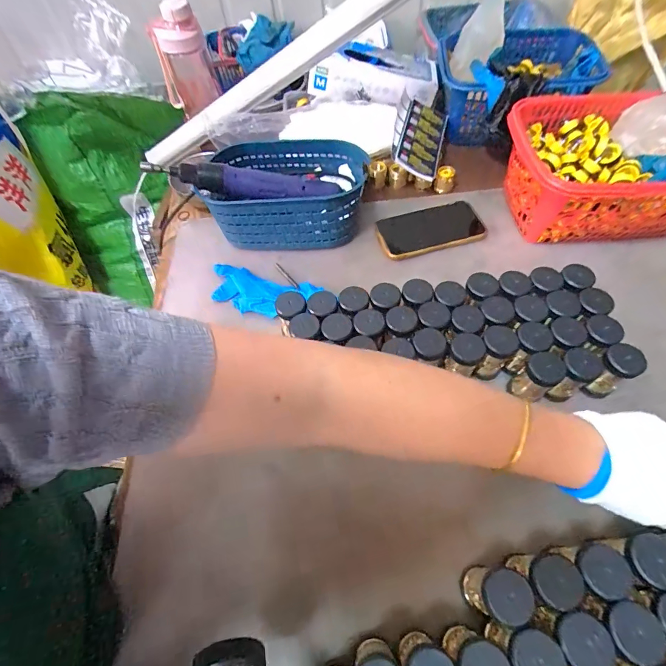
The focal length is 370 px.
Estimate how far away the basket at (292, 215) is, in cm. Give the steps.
Edges: (194, 188), (363, 188)
Actual size ≈ 24.9 cm
Apparent size = 363 - 194 = 169 px
Depth = focal length * actual size / apparent size = 370 * 24.9 / 169 = 54.5 cm
